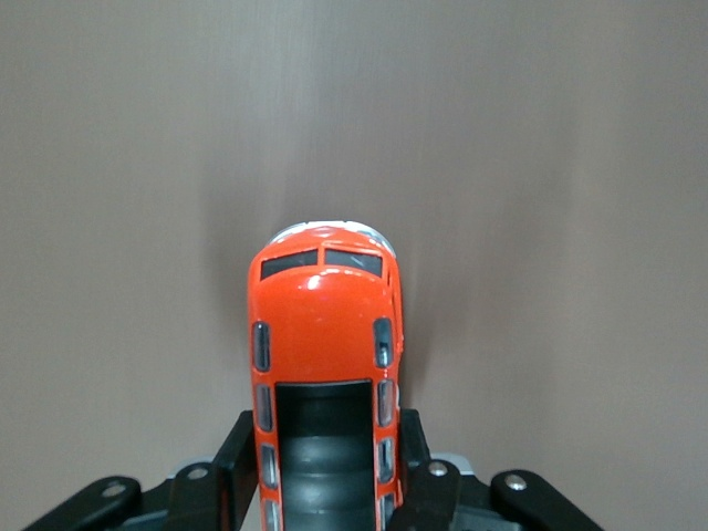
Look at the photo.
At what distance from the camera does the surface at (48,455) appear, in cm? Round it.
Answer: 17 centimetres
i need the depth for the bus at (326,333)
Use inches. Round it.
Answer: 5 inches
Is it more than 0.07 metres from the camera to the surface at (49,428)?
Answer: Yes
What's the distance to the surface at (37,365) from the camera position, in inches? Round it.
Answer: 6 inches
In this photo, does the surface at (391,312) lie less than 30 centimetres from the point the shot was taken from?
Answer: Yes
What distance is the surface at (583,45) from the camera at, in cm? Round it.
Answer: 16 centimetres
